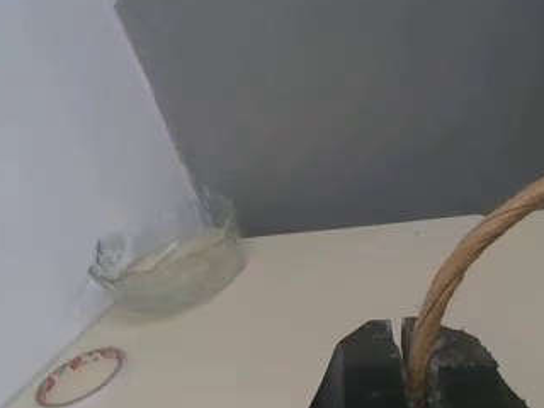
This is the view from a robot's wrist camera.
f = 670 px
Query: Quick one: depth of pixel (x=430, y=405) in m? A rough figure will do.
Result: 0.07 m
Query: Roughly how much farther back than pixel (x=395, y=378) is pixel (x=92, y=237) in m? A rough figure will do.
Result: 0.70 m
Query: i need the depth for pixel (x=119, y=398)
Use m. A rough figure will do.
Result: 0.59 m
